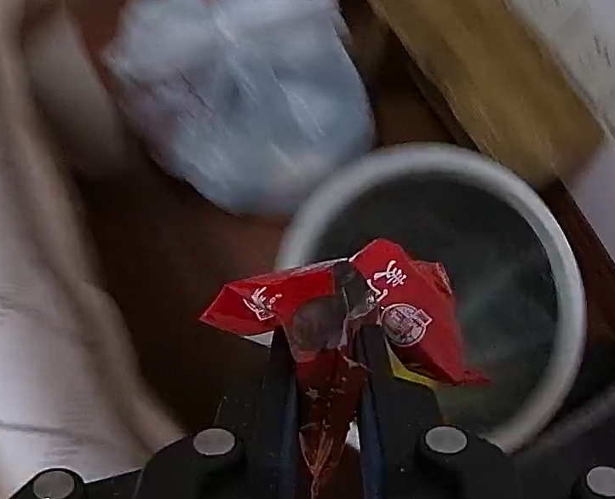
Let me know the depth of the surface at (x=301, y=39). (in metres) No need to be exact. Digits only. 0.60
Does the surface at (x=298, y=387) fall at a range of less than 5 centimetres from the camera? no
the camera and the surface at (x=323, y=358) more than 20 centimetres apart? no
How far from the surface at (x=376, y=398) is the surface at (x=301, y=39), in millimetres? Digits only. 577
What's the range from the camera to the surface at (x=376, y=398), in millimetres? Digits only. 91
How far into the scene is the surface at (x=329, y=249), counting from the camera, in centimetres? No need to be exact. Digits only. 44
